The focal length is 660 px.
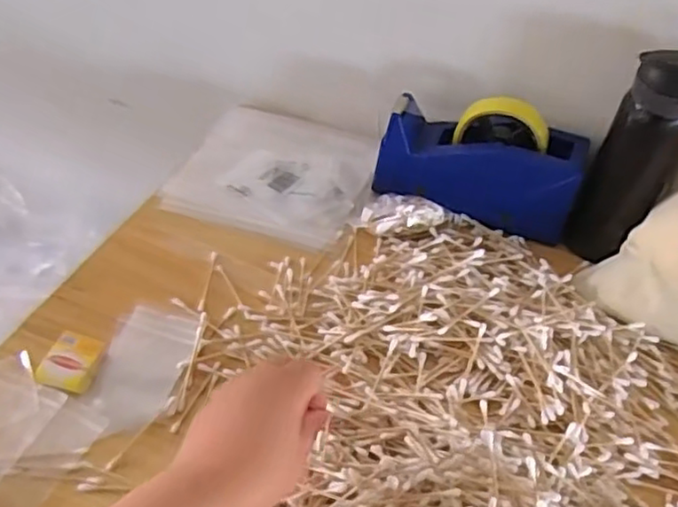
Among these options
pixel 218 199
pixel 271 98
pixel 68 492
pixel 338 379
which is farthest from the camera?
pixel 271 98

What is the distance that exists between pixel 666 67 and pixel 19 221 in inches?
38.90

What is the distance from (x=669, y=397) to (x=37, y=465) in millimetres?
515

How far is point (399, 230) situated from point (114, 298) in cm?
28.1

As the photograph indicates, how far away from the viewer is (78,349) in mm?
553

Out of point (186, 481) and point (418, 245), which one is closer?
point (186, 481)

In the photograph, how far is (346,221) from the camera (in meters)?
0.68

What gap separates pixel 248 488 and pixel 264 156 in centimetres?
45.1

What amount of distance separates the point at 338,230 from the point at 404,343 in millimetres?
151

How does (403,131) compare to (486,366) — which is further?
(403,131)

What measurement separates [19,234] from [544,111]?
0.88 m

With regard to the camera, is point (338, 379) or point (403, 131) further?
point (403, 131)

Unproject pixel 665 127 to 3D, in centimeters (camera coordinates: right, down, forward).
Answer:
(27.8, -10.8, 56.1)

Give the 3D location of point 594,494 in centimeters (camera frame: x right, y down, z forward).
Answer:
(18.9, 17.9, 48.8)

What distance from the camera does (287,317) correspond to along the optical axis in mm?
596

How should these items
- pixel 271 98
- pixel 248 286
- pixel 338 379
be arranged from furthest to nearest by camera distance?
1. pixel 271 98
2. pixel 248 286
3. pixel 338 379

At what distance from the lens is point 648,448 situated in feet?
1.72

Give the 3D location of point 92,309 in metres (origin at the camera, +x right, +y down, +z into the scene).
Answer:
(-0.227, 0.052, 0.608)

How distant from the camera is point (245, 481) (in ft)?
1.18

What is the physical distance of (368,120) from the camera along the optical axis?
0.75m

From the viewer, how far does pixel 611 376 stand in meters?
0.56

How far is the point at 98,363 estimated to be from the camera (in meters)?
0.55

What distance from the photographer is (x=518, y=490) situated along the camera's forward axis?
0.43 meters
